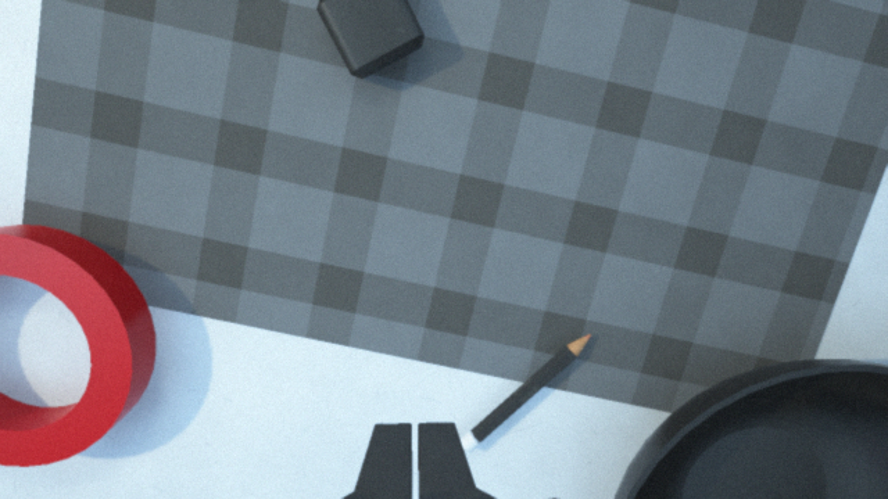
the plug offset from gripper (L/R) (centimetres; use signs: + is left) ... 1.7
planar end effector move to point x=862, y=39 (centimetres; positive means left and up) ... (-21.0, 11.1)
the pencil horizontal offset from tool tip (centimetres; positive means left) ... -5.4
point x=366, y=307 or point x=64, y=250 closer to end-of-arm tool ... point x=366, y=307
the roll of tape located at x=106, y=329 z distance from camera (centimetres) ... 26.1
lateral correction for the roll of tape (centimetres; count left as positive) ... 14.0
Up/down (gripper camera) from the gripper's centerline to the plug ... up
